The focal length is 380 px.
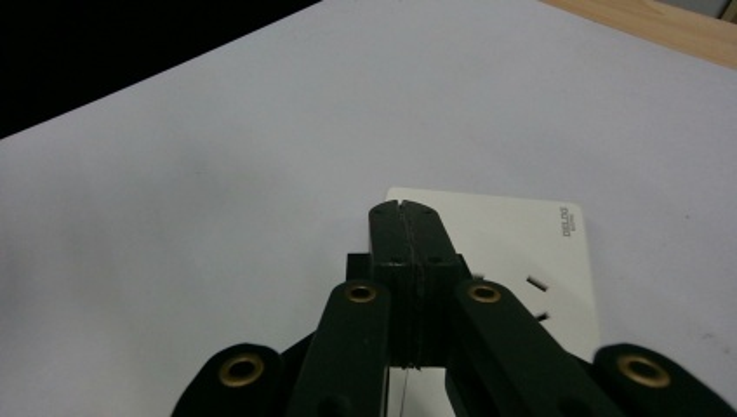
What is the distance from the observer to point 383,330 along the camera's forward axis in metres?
0.06

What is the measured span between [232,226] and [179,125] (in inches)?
4.36

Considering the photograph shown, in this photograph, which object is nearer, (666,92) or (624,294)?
(624,294)

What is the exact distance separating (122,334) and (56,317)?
1.62 inches

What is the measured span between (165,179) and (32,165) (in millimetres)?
112

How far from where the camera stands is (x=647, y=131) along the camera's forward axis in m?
0.21

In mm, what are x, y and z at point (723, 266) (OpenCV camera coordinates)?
(153, 25, 161)

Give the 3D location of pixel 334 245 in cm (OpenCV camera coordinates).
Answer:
(-1.7, 1.9, 19.3)

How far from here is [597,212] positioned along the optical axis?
18.5 cm

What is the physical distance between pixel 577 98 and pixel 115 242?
0.29 meters

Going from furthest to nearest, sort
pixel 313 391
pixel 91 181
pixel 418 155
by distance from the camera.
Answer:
pixel 91 181 > pixel 418 155 > pixel 313 391

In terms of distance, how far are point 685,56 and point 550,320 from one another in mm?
232

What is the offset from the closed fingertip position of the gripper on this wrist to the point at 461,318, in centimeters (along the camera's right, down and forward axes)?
(0.8, 1.3, -4.5)

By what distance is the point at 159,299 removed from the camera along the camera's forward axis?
7.34 inches

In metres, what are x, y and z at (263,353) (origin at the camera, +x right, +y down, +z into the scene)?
(-0.017, 0.023, 0.060)

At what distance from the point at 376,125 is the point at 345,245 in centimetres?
9.1

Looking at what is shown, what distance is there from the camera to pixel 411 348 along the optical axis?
79mm

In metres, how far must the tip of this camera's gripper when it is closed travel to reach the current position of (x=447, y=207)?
0.06

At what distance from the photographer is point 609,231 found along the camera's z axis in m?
0.18

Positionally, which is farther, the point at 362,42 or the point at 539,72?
the point at 362,42

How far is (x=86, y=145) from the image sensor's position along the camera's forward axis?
27.1 cm

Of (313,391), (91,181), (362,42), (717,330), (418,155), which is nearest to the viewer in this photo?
(313,391)

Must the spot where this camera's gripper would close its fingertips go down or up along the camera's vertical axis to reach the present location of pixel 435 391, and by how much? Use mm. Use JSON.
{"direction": "down", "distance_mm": 54}

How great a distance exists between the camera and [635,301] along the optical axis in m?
0.16

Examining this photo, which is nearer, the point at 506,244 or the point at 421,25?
the point at 506,244

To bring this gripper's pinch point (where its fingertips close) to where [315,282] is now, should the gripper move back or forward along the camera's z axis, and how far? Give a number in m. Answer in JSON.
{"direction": "forward", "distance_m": 0.069}

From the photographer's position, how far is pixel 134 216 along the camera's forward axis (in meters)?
0.22
